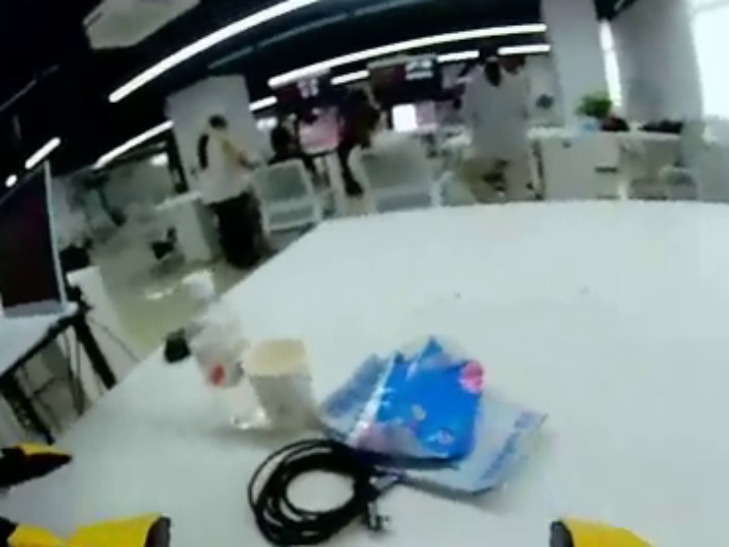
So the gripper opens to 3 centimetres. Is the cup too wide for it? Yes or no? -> yes
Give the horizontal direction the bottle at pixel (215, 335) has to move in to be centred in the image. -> right
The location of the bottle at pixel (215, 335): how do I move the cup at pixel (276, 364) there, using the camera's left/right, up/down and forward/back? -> left 6.0 centimetres / up 3.0 centimetres / back 1.2 centimetres
